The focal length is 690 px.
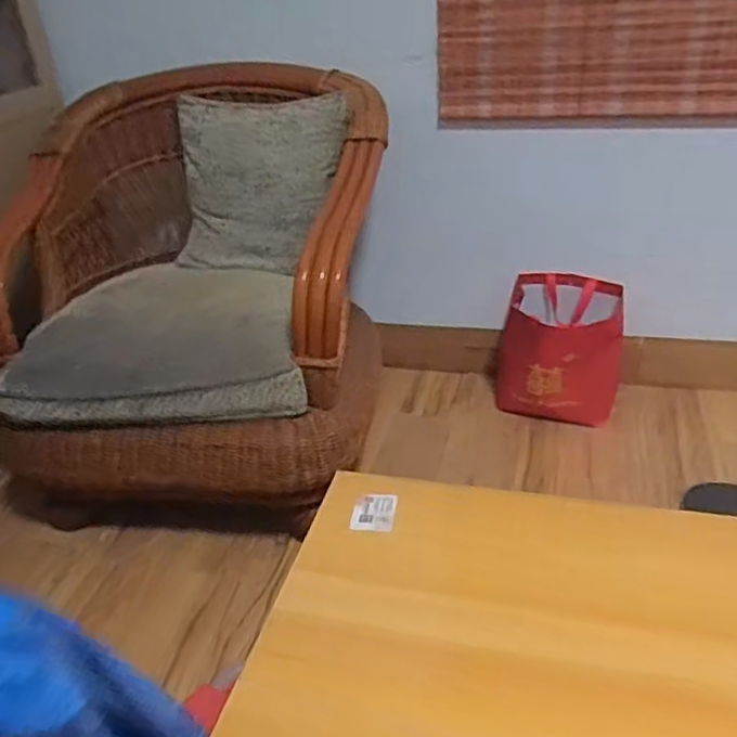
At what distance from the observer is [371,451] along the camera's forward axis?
1.708m

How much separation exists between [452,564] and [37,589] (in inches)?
39.50

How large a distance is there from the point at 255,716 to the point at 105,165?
4.484 ft

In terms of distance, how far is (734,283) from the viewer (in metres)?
2.074

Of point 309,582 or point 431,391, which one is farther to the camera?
point 431,391

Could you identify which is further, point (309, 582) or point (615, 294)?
point (615, 294)

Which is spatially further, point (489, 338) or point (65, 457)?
point (489, 338)

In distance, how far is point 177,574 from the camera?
4.548 feet

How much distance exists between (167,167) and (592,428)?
1.248 metres

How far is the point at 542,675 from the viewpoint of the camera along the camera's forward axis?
0.760 metres

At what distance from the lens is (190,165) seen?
5.537 feet

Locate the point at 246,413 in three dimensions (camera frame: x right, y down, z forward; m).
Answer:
(-0.223, 0.082, 1.266)

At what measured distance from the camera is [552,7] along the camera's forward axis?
1462 mm

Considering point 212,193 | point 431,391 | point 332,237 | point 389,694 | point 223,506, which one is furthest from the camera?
point 431,391

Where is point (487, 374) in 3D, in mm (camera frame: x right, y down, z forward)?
(341, 17, 1990)

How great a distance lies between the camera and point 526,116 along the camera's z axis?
1.606 meters

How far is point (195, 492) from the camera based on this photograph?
1353mm

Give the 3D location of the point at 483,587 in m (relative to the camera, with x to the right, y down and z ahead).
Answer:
(0.134, 0.256, 0.806)

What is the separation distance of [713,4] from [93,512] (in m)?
1.676

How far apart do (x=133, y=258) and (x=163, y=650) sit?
955 mm

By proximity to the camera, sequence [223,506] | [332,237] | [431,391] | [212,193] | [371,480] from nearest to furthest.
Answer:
[371,480] → [332,237] → [223,506] → [212,193] → [431,391]

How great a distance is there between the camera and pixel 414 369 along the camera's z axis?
2.008 meters

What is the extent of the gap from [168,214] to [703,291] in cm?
155.5
